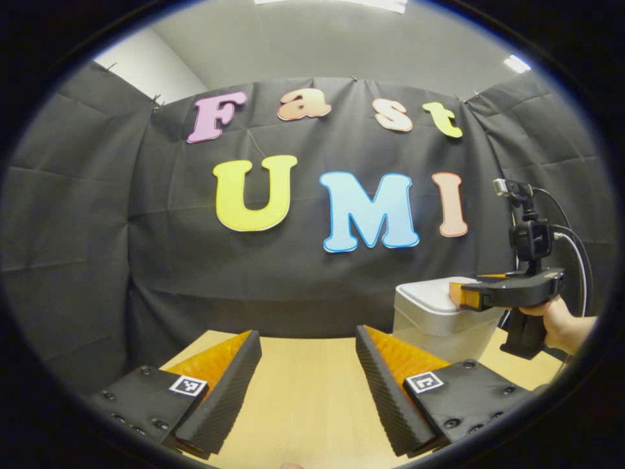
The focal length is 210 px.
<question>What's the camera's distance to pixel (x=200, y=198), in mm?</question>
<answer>around 728 mm</answer>
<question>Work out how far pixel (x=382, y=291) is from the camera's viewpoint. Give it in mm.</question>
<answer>around 698 mm</answer>
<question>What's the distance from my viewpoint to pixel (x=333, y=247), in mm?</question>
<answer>around 704 mm</answer>
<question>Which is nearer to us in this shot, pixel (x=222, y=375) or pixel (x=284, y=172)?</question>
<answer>pixel (x=222, y=375)</answer>
